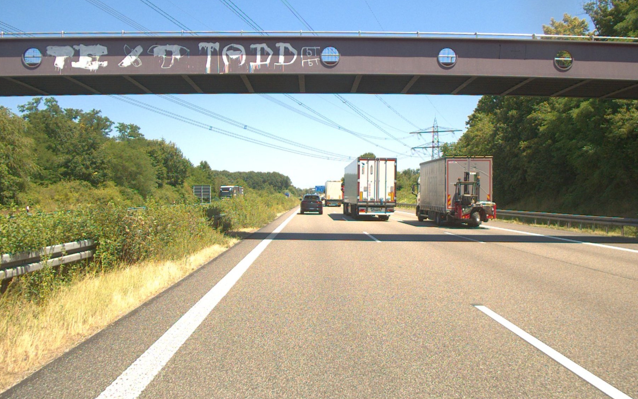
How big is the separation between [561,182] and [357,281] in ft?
119

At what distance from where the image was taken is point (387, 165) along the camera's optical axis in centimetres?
3651

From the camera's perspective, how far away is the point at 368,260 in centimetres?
1416

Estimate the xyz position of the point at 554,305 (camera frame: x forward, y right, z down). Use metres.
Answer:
(8.37, 3.46, 1.48)

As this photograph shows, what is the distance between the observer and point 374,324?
22.8 feet

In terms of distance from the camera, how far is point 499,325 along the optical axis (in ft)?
22.7

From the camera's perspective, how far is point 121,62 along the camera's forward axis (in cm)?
1921

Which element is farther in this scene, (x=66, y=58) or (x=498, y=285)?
(x=66, y=58)

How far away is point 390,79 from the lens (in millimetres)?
20292

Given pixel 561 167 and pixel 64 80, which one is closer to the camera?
pixel 64 80

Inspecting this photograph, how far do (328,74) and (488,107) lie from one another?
182ft

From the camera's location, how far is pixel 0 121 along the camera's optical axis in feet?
182

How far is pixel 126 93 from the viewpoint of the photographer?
22467 mm

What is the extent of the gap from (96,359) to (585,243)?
1862 centimetres

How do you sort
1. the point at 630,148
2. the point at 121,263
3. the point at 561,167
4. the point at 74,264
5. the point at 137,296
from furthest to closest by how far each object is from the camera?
the point at 561,167 → the point at 630,148 → the point at 121,263 → the point at 74,264 → the point at 137,296

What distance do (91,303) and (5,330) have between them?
1.49m

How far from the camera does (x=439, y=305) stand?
26.9 feet

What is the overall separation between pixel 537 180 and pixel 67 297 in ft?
141

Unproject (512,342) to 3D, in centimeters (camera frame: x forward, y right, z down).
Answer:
(614, 209, 146)

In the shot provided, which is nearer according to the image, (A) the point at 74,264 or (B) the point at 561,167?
(A) the point at 74,264

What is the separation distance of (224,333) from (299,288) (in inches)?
132

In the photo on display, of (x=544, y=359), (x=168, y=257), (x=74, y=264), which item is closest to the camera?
(x=544, y=359)

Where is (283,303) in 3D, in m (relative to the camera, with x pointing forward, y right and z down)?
(8.23, -0.51, 1.44)
